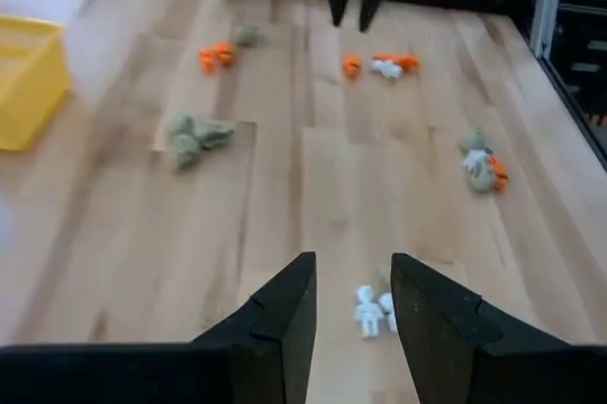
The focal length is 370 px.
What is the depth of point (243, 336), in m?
0.060
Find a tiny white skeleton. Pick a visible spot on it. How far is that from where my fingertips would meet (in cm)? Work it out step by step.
Where the fingertips would meet: pixel (356, 269), depth ≈ 11.0 cm
Tiny white skeleton: pixel (368, 314), depth ≈ 24.6 cm
Ahead = object depth - fingertip depth = 24.6 - 11.0 = 13.6 cm
Right of the fingertips ≈ 2.1 cm
Down from the fingertips ≈ 5.5 cm
Straight-line distance = √(ahead² + right² + down²) = √(13.6² + 2.1² + 5.5²) = 14.8 cm
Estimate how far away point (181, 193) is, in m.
0.294
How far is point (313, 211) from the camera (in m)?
0.300
